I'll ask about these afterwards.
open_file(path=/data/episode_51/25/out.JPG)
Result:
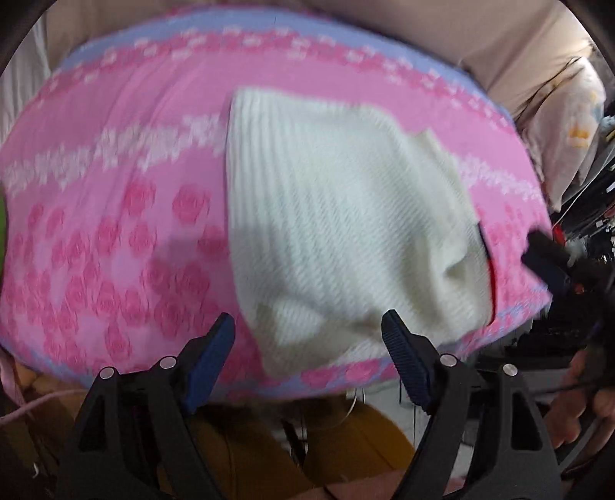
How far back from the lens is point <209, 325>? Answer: approximately 16.5 centimeters
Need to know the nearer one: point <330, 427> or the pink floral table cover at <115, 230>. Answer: the pink floral table cover at <115, 230>
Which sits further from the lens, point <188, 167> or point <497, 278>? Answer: point <497, 278>
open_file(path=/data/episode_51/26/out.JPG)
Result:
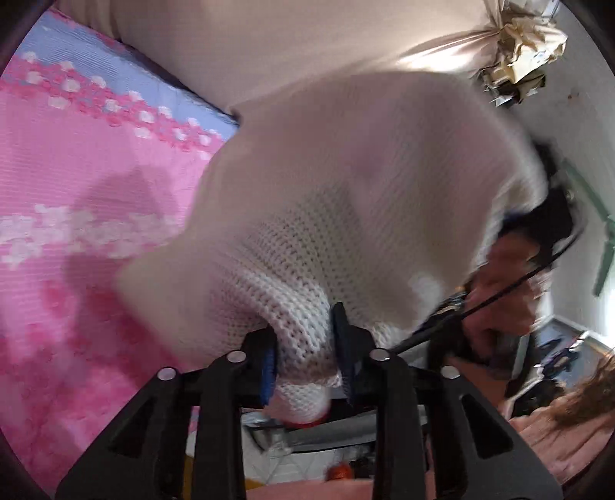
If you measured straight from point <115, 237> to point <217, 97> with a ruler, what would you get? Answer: approximately 56.8 centimeters
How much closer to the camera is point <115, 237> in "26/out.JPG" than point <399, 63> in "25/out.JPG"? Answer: 16.7 centimeters
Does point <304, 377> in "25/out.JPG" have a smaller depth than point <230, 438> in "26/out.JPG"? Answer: nope
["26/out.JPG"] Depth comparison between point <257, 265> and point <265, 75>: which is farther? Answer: point <265, 75>
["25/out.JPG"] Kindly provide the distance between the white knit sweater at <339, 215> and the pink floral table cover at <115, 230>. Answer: approximately 20.8 centimeters
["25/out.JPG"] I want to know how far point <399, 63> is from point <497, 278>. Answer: approximately 48.4 centimeters
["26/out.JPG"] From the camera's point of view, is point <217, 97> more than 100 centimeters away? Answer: nope
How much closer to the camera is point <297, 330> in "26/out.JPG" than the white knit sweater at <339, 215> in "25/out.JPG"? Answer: 11.8 centimeters
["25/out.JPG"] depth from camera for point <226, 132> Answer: approximately 21.8 centimeters
